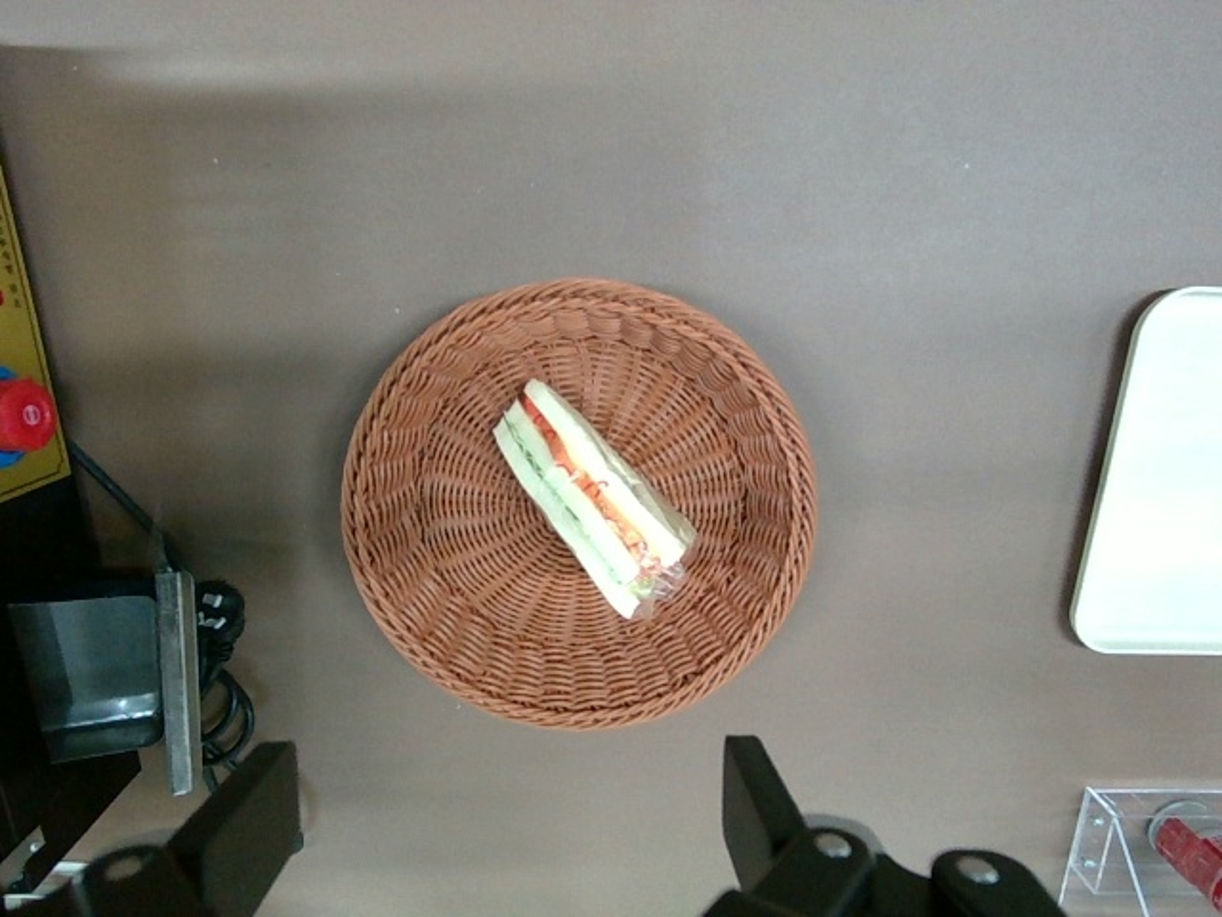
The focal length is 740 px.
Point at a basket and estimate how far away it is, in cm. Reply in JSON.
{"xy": [440, 574], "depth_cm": 50.4}
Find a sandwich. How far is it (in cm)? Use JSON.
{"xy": [589, 497], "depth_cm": 40.8}
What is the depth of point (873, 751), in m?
0.566
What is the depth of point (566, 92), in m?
0.441
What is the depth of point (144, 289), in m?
0.462
